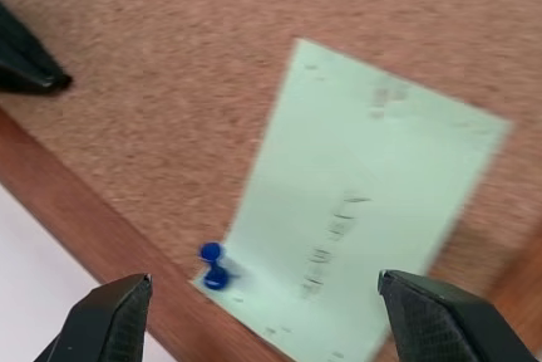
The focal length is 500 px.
The green note at <371, 161> less wide than 20 millimetres?
1) No 2) Yes

1)

Work out how far the green note at <371, 161> is from the blue-headed pushpin at <216, 278>.
1) 24 millimetres 2) 52 millimetres

2)

Say the depth of the green note at <371, 161>.
1) 64 millimetres 2) 128 millimetres 3) 16 millimetres 4) 32 millimetres

2)

